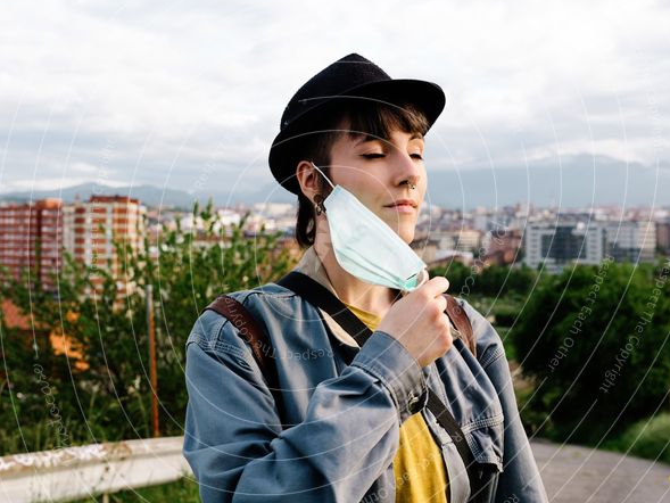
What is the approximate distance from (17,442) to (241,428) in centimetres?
339

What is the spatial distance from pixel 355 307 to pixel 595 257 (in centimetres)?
134

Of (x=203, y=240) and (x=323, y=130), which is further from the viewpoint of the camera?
(x=203, y=240)

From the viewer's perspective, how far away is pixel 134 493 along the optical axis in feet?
13.4

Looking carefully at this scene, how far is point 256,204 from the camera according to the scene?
2.02 metres

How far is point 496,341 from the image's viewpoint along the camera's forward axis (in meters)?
1.68

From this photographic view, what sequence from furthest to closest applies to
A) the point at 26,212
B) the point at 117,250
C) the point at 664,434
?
the point at 664,434
the point at 117,250
the point at 26,212

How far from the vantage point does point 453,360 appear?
1584mm

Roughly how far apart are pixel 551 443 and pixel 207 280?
4.23 m

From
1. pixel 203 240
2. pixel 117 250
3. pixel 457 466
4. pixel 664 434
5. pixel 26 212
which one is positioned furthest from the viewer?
pixel 664 434

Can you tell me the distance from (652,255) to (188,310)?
6.83 feet

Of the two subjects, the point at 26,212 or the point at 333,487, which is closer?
the point at 333,487

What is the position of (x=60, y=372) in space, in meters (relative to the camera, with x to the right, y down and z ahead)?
(-1.40, 0.62, 4.36)

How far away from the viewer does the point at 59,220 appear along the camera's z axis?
9.57 ft

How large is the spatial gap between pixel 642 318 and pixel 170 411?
8.82 ft

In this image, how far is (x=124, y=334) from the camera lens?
422cm

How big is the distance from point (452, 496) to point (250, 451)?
1.36 ft

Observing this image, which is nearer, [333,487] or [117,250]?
[333,487]

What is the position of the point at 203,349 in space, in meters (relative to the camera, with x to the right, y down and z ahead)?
(-0.21, 0.16, 1.36)

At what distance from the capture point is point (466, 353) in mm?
1613

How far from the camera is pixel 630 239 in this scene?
2834 millimetres

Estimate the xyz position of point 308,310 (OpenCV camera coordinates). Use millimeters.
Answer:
(-44, 100, 1461)

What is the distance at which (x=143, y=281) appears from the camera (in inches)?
161
